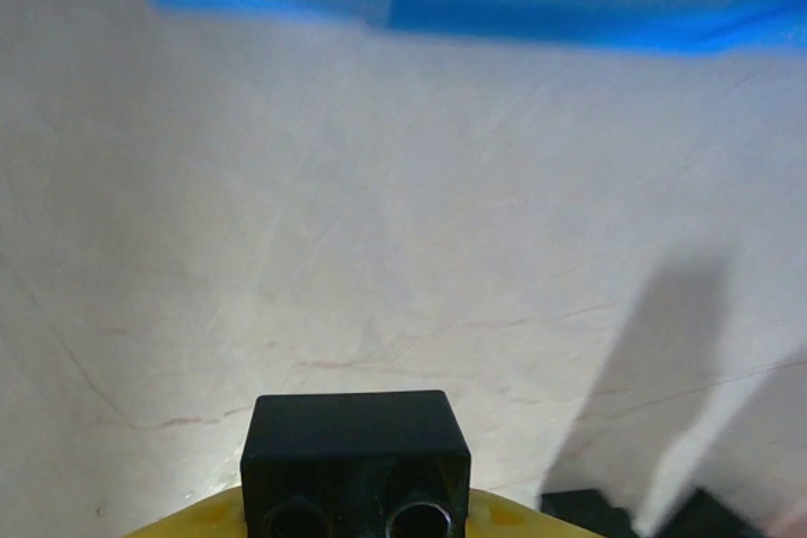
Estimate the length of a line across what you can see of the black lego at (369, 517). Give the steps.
Physical size ≈ 3.2 cm
Opposite edges: (247, 521), (465, 514)
Size in the image = √((465 − 247)² + (521 − 514)²) = 218 px
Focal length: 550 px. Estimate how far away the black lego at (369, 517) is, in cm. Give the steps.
Distance from the camera = focal length × physical size / size in the image = 550 × 3.2 / 218 = 8.1 cm
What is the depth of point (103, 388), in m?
0.145
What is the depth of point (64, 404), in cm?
14.5
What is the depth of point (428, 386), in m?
0.152
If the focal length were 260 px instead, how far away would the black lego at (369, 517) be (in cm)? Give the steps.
Distance from the camera = focal length × physical size / size in the image = 260 × 3.2 / 218 = 3.8 cm
